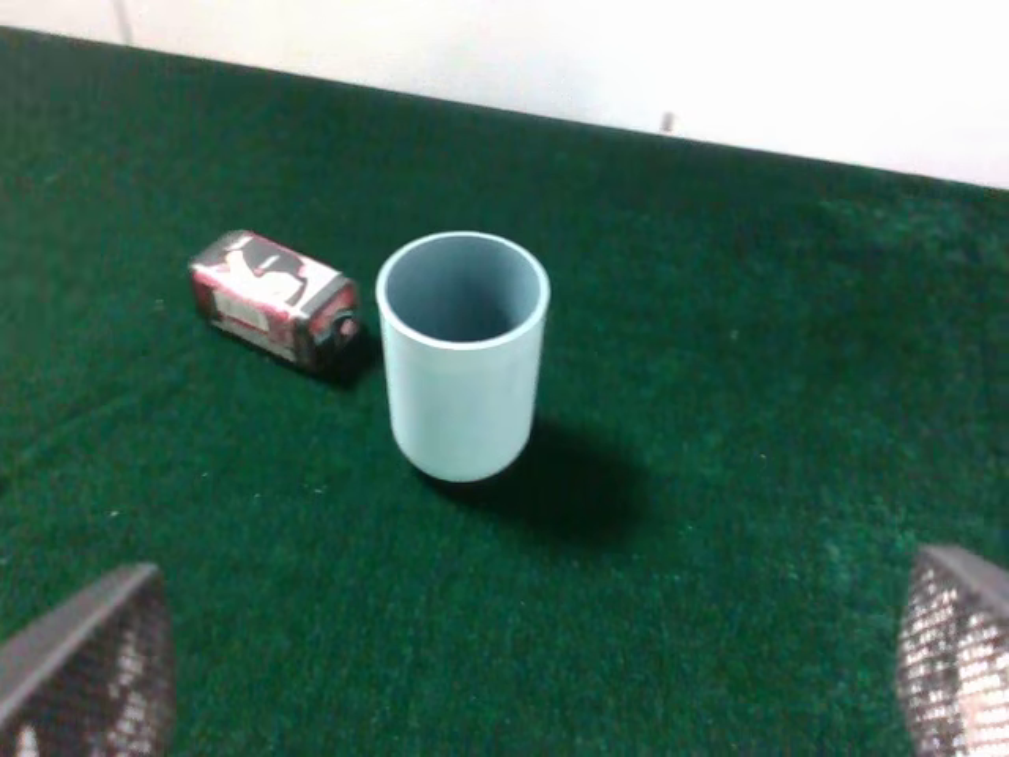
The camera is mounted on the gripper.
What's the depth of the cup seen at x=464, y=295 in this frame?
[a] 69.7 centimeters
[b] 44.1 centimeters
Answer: b
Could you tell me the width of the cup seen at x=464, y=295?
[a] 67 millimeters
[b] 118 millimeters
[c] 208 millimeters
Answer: a
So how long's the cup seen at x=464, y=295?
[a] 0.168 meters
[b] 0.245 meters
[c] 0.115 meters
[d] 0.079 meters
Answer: c
